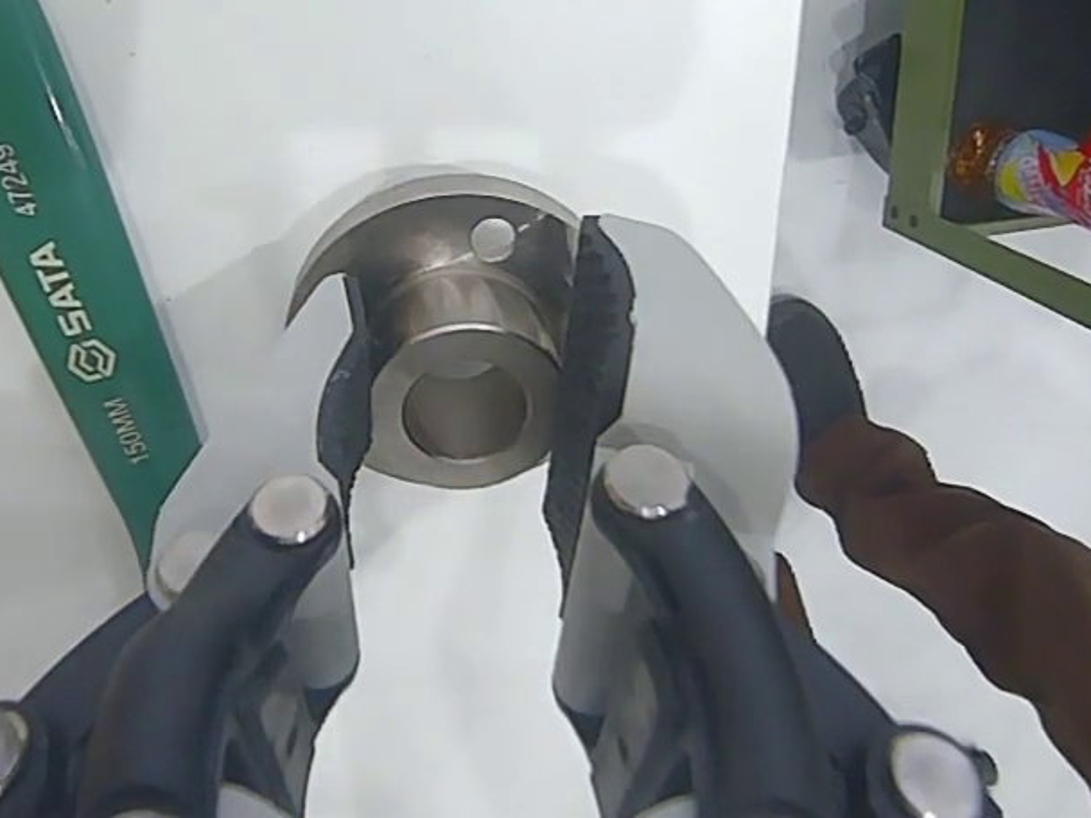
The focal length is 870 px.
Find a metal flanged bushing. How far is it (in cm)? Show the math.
Pixel: (458, 268)
Edge pixels: (405, 477), (450, 174)
Size in pixels = sqrt((450 - 405)**2 + (477 - 174)**2) = 306 px
Actual size ~ 4.7 cm
Depth = focal length * actual size / size in pixels = 870 * 4.7 / 306 = 13.4 cm
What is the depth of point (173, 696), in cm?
7.0
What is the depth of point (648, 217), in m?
0.153
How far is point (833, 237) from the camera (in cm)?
85.3
